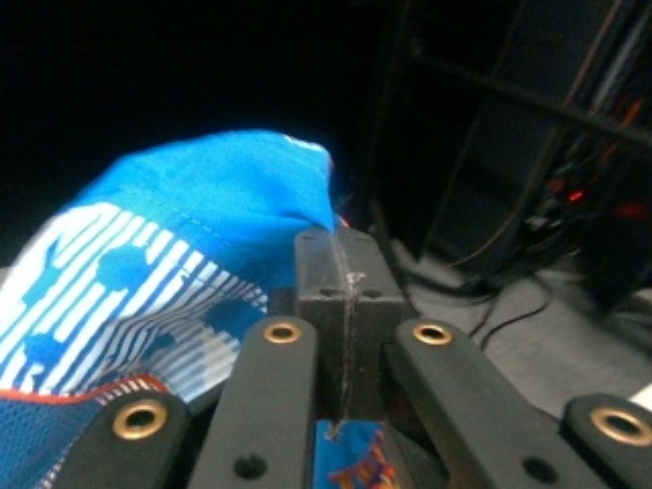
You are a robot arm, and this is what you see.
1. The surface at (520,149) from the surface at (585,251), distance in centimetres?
79.3 centimeters
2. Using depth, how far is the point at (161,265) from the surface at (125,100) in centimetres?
105.3 centimeters
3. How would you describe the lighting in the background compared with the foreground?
The background is largely in deep shadow, whereas the foreground is more brightly lit.
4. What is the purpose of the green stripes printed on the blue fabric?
The stripes on the blue fabric are white rather than green, and their purpose is not evident from the photograph.
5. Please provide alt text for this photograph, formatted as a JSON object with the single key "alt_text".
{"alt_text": "A dark robotic gripper holding a piece of blue fabric with white stripes and star shapes, with cables on a grey surface in the dim background."}
